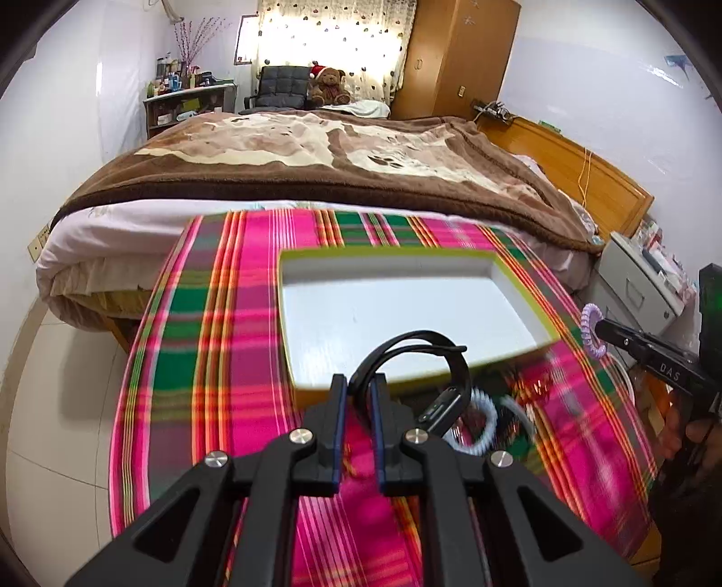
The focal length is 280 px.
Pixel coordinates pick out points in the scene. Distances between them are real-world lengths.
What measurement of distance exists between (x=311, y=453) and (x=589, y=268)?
3.670ft

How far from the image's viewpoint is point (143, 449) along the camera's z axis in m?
0.133

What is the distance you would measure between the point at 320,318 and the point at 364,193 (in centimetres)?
36.4

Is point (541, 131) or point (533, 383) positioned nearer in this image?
point (533, 383)

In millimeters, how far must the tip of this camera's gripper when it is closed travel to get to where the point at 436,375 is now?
88

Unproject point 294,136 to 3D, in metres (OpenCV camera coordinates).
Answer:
(-0.243, -0.674, 0.905)

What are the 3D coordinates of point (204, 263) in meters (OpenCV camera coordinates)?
(-0.169, -0.052, 0.272)

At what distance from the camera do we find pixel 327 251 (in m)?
0.277

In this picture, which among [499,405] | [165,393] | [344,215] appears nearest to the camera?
[165,393]

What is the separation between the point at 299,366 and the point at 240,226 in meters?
0.222

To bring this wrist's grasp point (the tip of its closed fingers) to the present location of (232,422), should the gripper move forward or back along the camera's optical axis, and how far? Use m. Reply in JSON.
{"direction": "forward", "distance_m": 0.040}

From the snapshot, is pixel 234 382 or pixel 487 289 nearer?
pixel 234 382

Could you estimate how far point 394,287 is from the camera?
29.6 cm

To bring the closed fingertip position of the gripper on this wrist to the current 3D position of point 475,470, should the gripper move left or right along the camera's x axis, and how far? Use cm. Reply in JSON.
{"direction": "right", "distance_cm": 3.3}

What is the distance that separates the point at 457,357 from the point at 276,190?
18.82 inches

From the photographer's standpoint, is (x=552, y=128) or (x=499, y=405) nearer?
(x=499, y=405)

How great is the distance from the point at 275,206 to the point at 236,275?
25.7 centimetres

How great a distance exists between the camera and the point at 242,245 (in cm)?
30.6

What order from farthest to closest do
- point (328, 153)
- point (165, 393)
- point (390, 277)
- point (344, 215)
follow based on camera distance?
1. point (328, 153)
2. point (344, 215)
3. point (390, 277)
4. point (165, 393)

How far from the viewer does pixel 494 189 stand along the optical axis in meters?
0.902

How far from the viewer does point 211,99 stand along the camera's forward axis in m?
1.551

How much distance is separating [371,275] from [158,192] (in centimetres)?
47.0

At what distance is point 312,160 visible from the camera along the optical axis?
2.276 ft

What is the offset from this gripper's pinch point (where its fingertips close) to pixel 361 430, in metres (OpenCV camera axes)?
(0.003, 0.052, 0.056)

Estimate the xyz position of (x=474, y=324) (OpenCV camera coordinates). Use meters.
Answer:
(0.126, 0.015, 0.280)

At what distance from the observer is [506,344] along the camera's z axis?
0.269 meters

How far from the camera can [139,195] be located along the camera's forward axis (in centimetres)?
39.4
